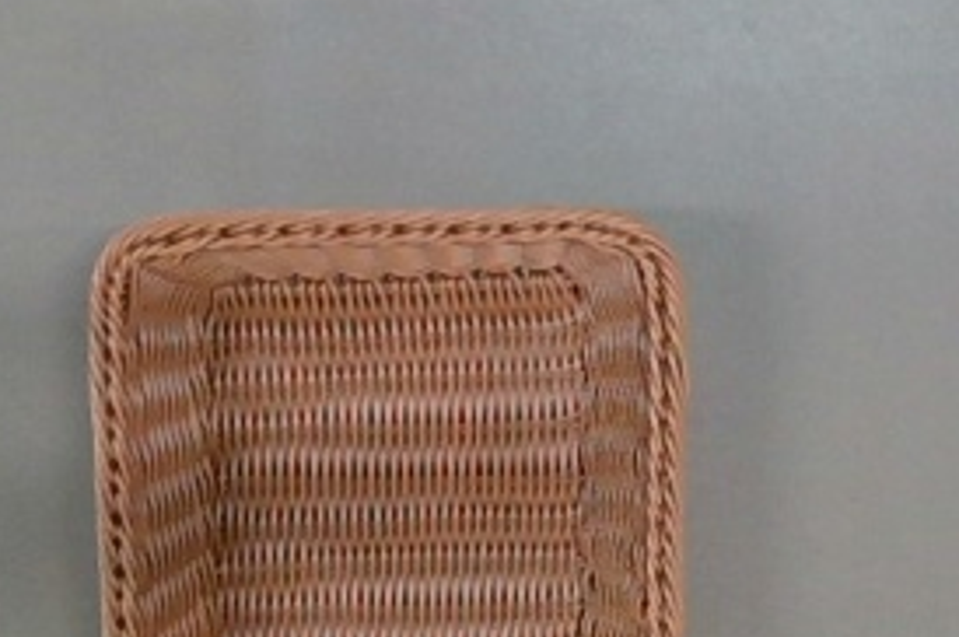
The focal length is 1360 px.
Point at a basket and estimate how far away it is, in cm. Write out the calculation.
Position in the image: (386, 432)
Endpoints: (105, 605), (676, 598)
Apparent span = √((676 − 105)² + (605 − 598)²) = 571 px
Real span ≈ 24.1 cm
Depth = focal length × real span / apparent span = 1360 × 24.1 / 571 = 57.4 cm
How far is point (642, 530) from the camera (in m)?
0.583
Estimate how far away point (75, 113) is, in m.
0.603
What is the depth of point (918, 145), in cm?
62.2
